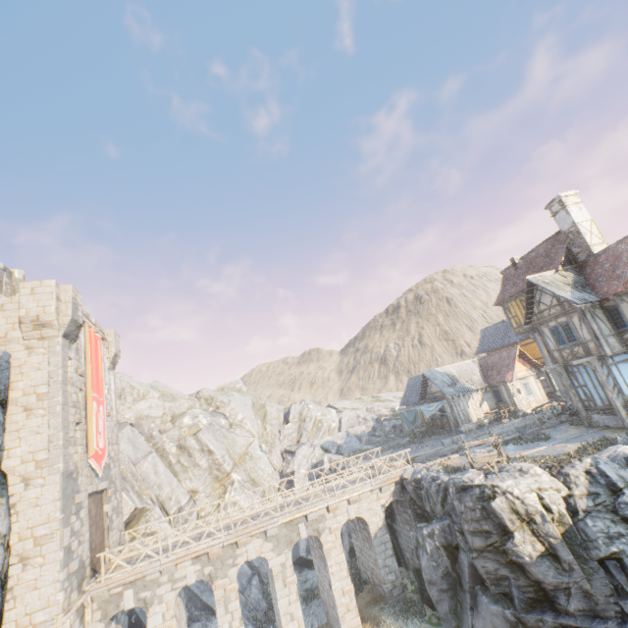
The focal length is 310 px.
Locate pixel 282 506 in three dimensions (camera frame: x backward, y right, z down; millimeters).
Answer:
(-20031, -2034, 12300)

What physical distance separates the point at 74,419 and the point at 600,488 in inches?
937

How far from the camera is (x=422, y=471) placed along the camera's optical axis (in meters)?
18.9

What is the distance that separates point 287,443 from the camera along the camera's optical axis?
38.8 meters

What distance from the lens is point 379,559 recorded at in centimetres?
1844

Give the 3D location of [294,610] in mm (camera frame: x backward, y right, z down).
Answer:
(-16531, -1007, 15627)

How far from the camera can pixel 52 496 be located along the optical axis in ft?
45.1

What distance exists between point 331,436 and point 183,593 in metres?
22.7

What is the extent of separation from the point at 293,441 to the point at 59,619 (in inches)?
1108

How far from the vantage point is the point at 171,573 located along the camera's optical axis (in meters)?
15.8

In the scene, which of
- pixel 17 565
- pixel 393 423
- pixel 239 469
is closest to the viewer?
pixel 17 565

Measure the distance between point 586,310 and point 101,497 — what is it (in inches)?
1204

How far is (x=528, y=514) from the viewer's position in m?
12.6

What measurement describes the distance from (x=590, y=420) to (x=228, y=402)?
34944mm

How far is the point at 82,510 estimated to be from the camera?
1555cm

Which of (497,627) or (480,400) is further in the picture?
(480,400)

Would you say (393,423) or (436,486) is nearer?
(436,486)

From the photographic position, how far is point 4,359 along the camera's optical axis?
1442 cm

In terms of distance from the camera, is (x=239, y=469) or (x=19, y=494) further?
(x=239, y=469)

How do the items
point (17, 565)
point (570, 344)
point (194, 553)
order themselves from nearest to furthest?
1. point (17, 565)
2. point (194, 553)
3. point (570, 344)

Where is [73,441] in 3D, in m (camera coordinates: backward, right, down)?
(-15.64, -12.00, 6.33)

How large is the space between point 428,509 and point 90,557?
59.2ft

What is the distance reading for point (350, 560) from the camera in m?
24.8
